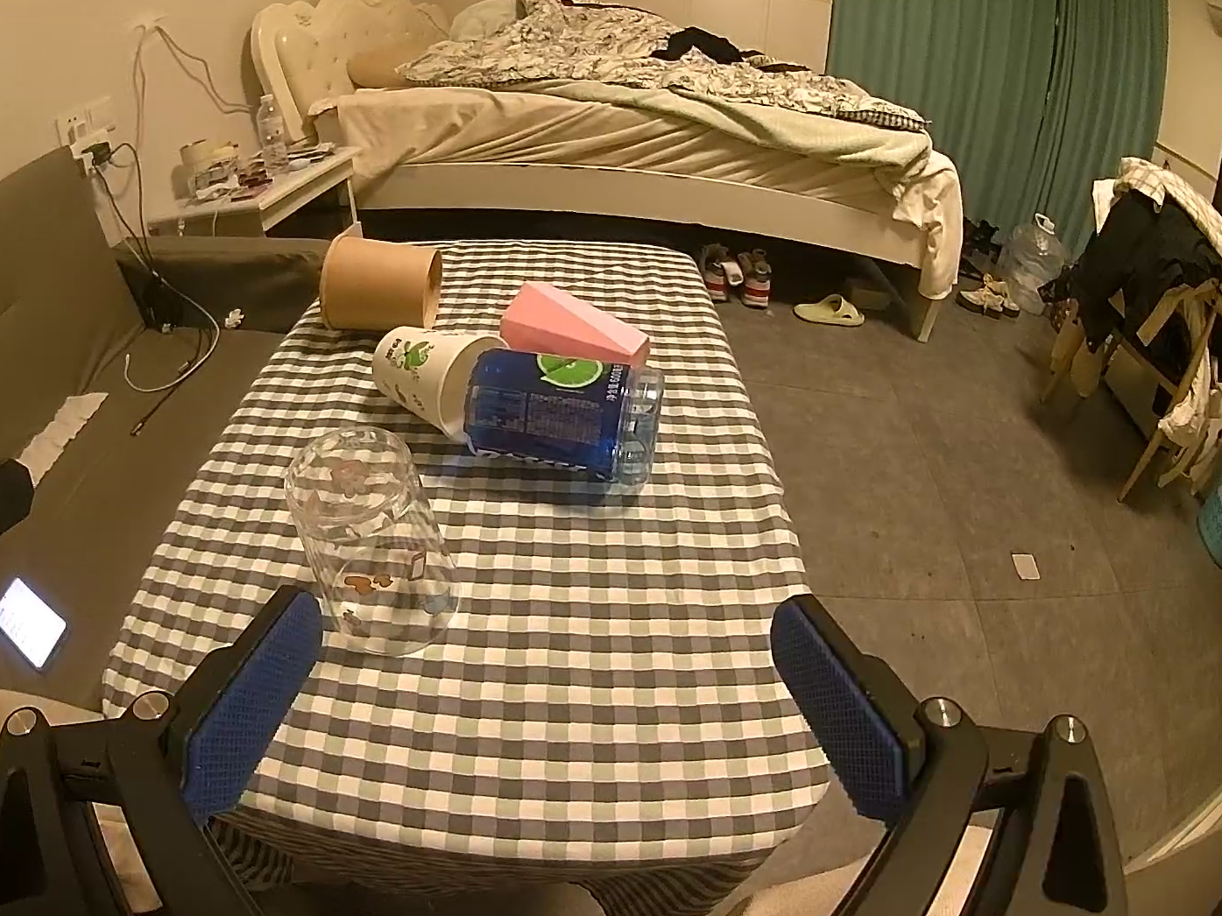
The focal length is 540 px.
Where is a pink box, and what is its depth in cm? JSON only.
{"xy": [576, 327], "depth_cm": 36.1}
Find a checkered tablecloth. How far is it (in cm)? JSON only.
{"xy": [568, 638], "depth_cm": 25.2}
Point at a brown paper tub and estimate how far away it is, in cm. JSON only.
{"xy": [379, 284], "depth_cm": 40.2}
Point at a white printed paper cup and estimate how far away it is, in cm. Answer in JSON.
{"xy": [427, 376], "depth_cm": 31.8}
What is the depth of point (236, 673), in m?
0.072
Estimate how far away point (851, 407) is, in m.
1.194
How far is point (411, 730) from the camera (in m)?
0.214
